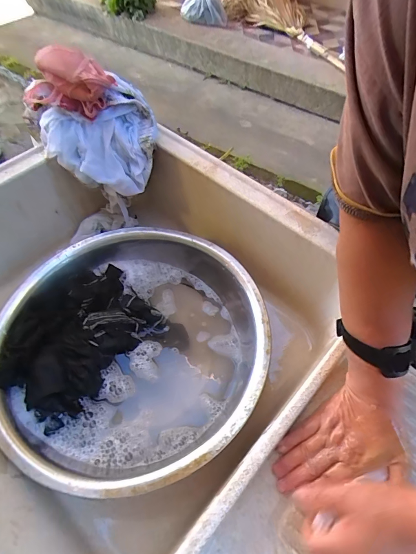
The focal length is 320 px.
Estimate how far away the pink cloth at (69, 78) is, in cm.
51.4
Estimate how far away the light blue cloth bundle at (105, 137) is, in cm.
54.9
